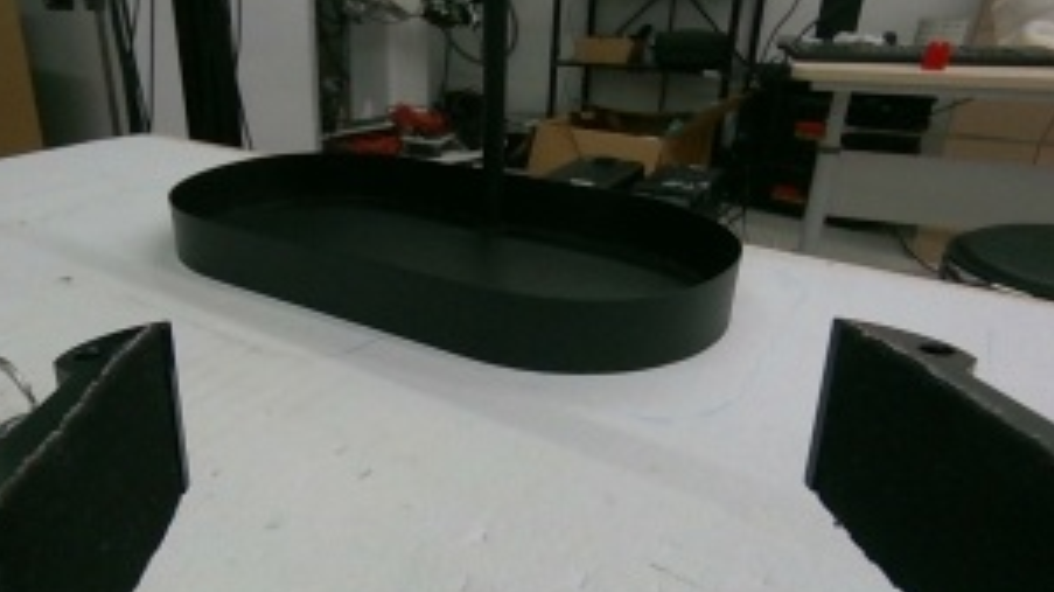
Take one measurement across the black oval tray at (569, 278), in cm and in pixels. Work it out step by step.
Actual size ≈ 25.2 cm
Edge pixels: (174, 214), (730, 307)
Size in the image = √((730 − 174)² + (307 − 214)²) = 564 px
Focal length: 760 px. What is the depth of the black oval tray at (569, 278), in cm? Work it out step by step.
Depth = focal length × actual size ÷ size in the image = 760 × 25.2 ÷ 564 = 34.0 cm
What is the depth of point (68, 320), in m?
0.324
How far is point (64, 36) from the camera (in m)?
2.190
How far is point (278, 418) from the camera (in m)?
0.250
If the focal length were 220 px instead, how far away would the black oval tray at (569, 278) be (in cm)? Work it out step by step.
Depth = focal length × actual size ÷ size in the image = 220 × 25.2 ÷ 564 = 9.8 cm
